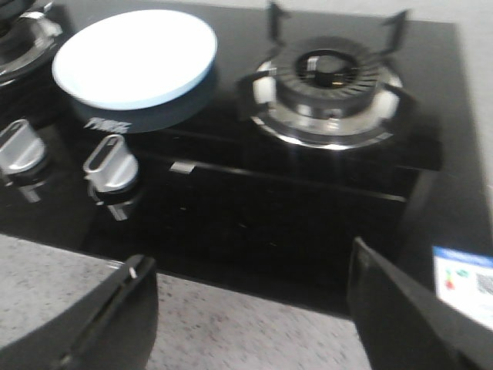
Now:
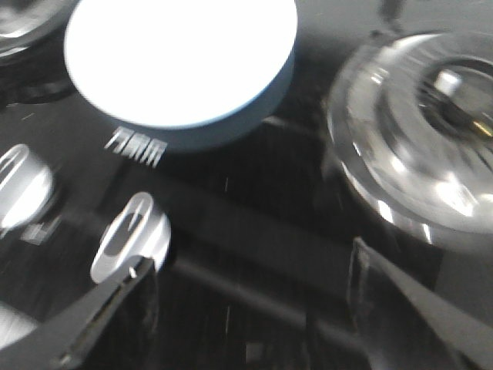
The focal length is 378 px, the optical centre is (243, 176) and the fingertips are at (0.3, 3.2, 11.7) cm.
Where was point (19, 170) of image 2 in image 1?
[21, 135]
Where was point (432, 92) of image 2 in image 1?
[306, 74]
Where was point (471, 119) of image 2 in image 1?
[331, 81]
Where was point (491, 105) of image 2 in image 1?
[339, 68]
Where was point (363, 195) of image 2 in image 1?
[271, 132]
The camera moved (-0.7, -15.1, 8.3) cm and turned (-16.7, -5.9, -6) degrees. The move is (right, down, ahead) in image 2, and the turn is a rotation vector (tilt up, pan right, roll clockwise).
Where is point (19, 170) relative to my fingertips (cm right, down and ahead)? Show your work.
Match in image 1: (21, 135)
Lens distortion: small
Corrected for the turn = (21, 135) rotated by (16.7, 5.9, 6) degrees = (66, 0)
Disparity in y = 0 - 170 = -170 px
Pixels from centre = 0 - 176 = -176 px
Depth = (focal length * move down - pixels from centre * move ahead) / disparity = (378 * (-15.1) - (-176) * 8.3) / (-170) = (-5707.8 - (-1460.8)) / (-170) = -4247 / (-170) = 25.0 cm
Right of the camera ~ -14.7 cm
Down from the camera ~ -0.3 cm
Offset = (right, down, depth) - fingertips = (-14.7, -0.3, 25.0) - (0.3, 3.2, 11.7) = (-15.0, -3.5, 13.3) cm
Would the fingertips close on that exact spot? no
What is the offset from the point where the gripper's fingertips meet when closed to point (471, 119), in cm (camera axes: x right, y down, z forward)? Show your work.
Match in image 1: (331, 81)
Lens distortion: small
Corrected for the turn = (331, 81) rotated by (16.7, 5.9, 6) degrees = (405, -41)
Disparity in y = -41 - 119 = -160 px
Pixels from centre = -41 - 176 = -217 px
Depth = (focal length * move down - pixels from centre * move ahead) / disparity = (378 * (-15.1) - (-217) * 8.3) / (-160) = (-5707.8 - (-1801.1)) / (-160) = -3906.7 / (-160) = 24.4 cm
Right of the camera ~ 14.5 cm
Down from the camera ~ -3.6 cm
Offset = (right, down, depth) - fingertips = (14.5, -3.6, 24.4) - (0.3, 3.2, 11.7) = (14.2, -6.8, 12.7) cm
Would the fingertips close on that exact spot? no
